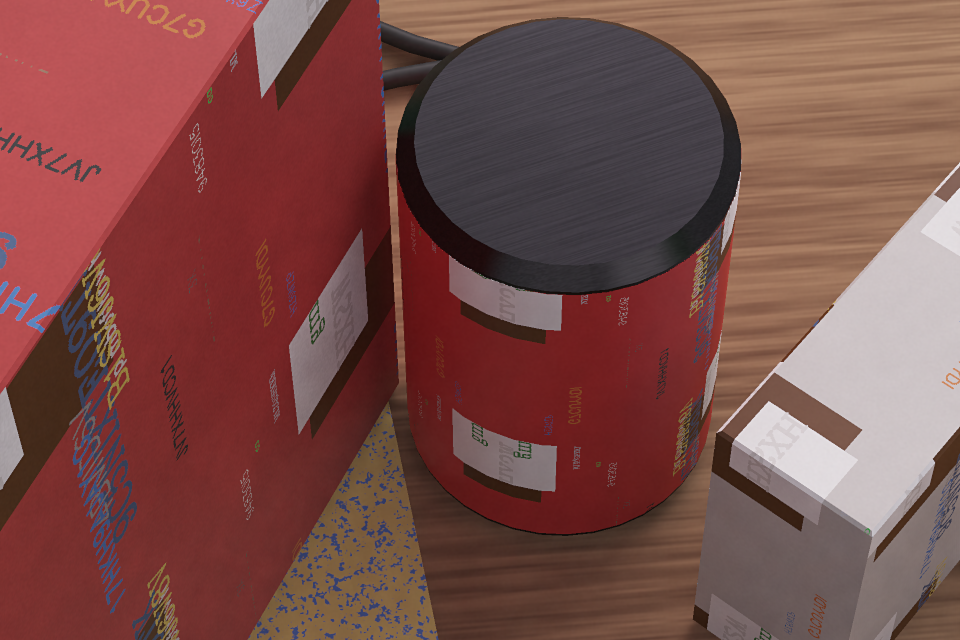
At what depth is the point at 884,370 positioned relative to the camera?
23.28 inches

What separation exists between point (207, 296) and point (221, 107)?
4.6 cm

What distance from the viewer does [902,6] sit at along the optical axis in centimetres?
75.8

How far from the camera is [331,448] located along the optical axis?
0.655 meters

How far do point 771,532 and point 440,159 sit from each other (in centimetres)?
10.7

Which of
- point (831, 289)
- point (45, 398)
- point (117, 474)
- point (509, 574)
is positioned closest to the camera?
point (45, 398)

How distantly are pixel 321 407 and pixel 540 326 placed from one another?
0.070 meters

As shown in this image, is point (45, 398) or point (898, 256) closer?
point (45, 398)

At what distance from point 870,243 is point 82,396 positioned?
0.908ft

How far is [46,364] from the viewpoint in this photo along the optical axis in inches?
18.81

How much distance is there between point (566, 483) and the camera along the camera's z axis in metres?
0.641

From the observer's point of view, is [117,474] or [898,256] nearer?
[117,474]

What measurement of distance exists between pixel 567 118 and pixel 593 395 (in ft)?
0.202

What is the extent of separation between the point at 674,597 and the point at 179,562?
0.132 m

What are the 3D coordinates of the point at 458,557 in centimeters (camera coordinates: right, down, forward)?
(-0.5, 5.6, 66.3)

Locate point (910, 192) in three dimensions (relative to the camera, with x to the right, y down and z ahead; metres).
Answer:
(0.111, -0.033, 0.723)

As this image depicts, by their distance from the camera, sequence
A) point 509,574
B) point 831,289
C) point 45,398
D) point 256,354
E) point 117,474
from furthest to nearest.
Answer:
point 831,289, point 509,574, point 256,354, point 117,474, point 45,398

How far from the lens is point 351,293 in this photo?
625 mm

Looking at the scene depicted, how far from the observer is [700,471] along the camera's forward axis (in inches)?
26.62

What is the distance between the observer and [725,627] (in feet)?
2.113

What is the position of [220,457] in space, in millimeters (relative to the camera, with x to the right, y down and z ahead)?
(-54, 29, 582)

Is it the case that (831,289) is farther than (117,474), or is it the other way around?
(831,289)

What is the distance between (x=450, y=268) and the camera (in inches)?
23.12
